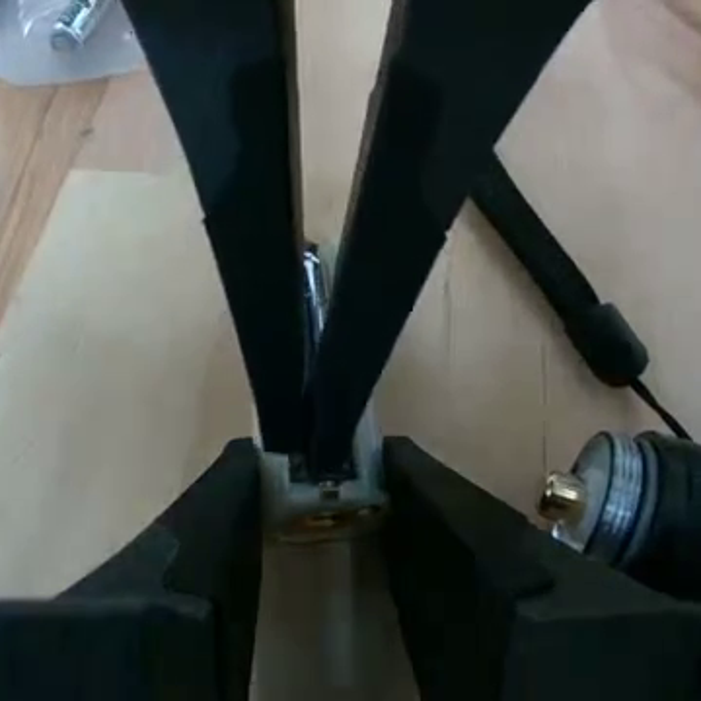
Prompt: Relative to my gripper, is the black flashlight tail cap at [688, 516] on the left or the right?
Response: Right

